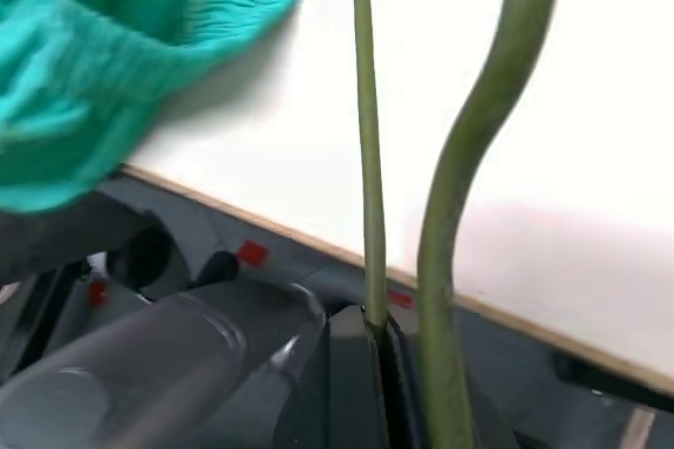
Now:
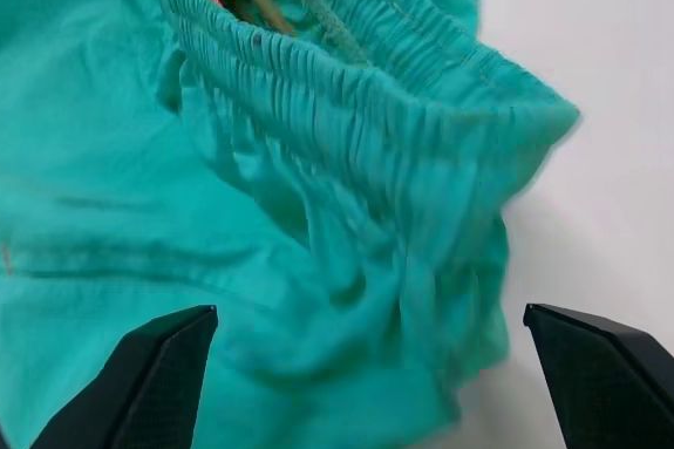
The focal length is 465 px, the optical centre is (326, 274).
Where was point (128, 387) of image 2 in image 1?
on the gripper
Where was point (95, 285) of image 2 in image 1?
out of view
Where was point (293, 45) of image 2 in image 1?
out of view
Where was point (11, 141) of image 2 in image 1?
out of view
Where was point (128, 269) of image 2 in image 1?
out of view
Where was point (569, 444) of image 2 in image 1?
on the gripper
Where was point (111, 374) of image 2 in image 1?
on the gripper
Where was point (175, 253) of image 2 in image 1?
out of view
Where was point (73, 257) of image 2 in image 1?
out of view
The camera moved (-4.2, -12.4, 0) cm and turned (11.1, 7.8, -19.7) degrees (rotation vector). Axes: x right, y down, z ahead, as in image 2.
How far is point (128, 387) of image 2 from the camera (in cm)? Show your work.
In image 1: it moves with the camera, so can't triangulate
Estimated depth ≈ 6.6 cm
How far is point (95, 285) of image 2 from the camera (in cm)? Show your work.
In image 1: out of view, so can't triangulate
Estimated depth ≈ 14.4 cm
